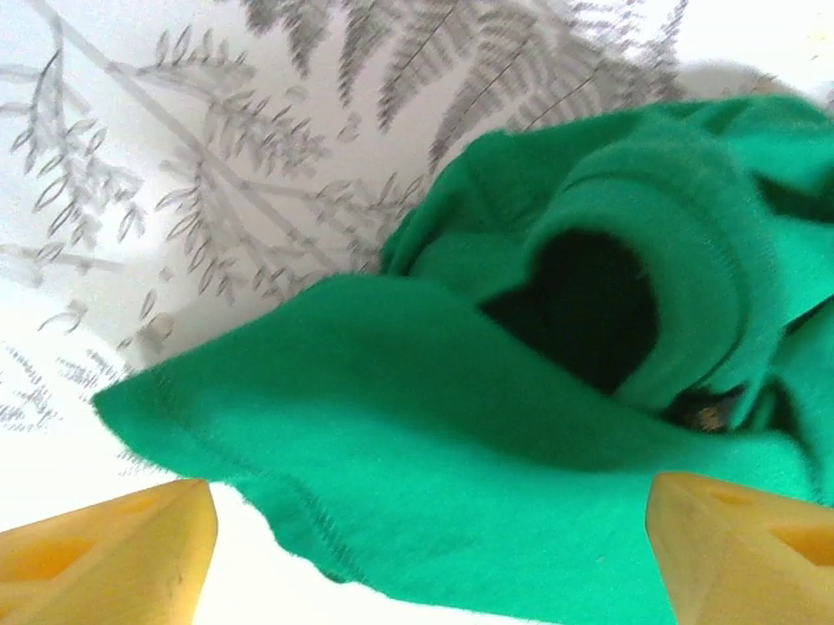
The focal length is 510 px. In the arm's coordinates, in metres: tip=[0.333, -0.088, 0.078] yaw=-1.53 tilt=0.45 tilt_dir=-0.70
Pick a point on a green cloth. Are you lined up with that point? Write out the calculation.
Green cloth: at (447, 426)
Where the gripper would land: (409, 468)
Offset right in the picture ≈ 0.007 m
Offset up in the picture ≈ 0.010 m
Picture right, in the arm's axes = (cos(yaw), sin(yaw)) = (cos(-1.53), sin(-1.53)) = (0.041, -0.999)
Picture up, in the arm's axes = (-sin(yaw), cos(yaw)) = (0.999, 0.041)
Move = offset right × picture right + offset up × picture up = 0.007 × (0.041, -0.999) + 0.010 × (0.999, 0.041) = (0.010, -0.007) m
Goal = tip + move = (0.333, -0.088) + (0.010, -0.007) = (0.343, -0.095) m
Length of the move = √(0.010² + (-0.007)²) = 0.012 m
Lined up (within 0.02 m)? 0.012 < 0.02, so yes
